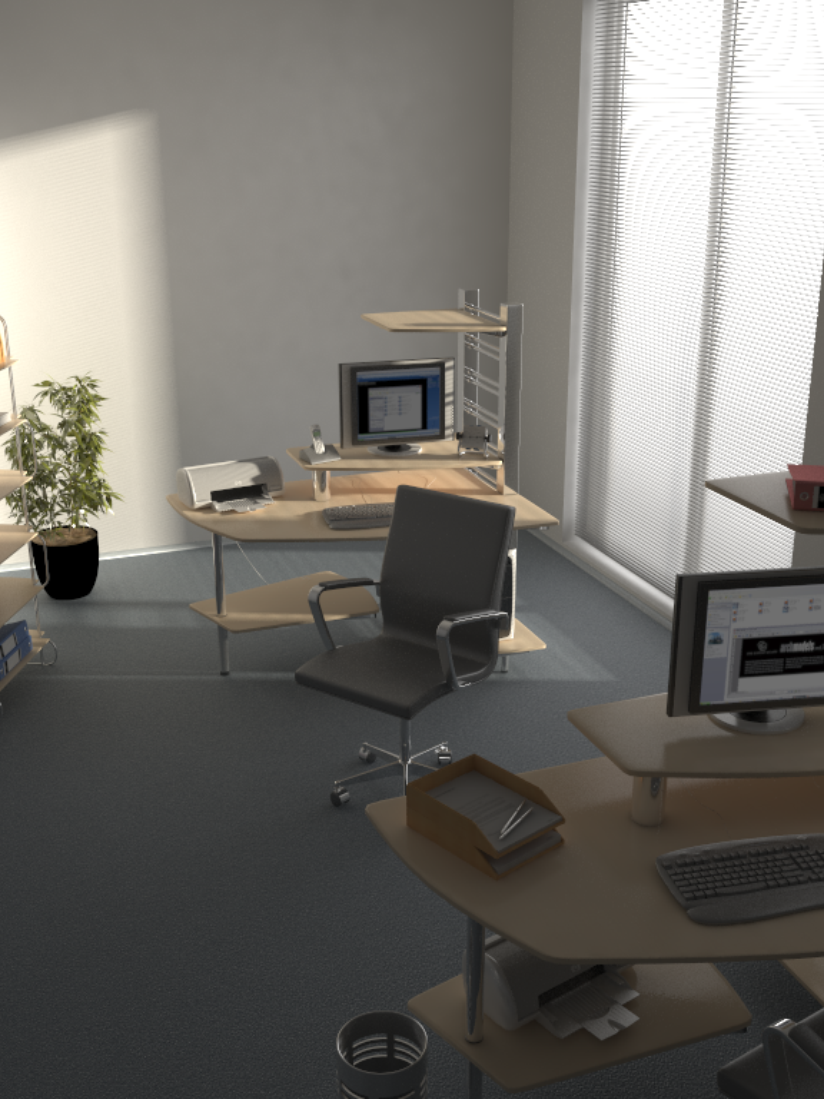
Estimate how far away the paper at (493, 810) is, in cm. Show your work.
Endpoints: (427, 792), (560, 819)
Actual span ~ 32.2 cm
Span in the image = sqrt((560 - 427)**2 + (819 - 792)**2) = 136 px
Focal length ~ 1270 px
Depth = focal length * actual span / span in the image = 1270 * 32.2 / 136 = 300.7 cm
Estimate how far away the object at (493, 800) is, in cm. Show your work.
Endpoints: (407, 788), (562, 821)
Actual span ~ 37.5 cm
Span in the image = sqrt((562 - 407)**2 + (821 - 788)**2) = 158 px
Depth = focal length * actual span / span in the image = 1270 * 37.5 / 158 = 301.4 cm
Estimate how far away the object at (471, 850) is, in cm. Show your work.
Endpoints: (406, 821), (562, 839)
Actual span ~ 37.6 cm
Span in the image = sqrt((562 - 406)**2 + (839 - 821)**2) = 157 px
Depth = focal length * actual span / span in the image = 1270 * 37.6 / 157 = 304.2 cm
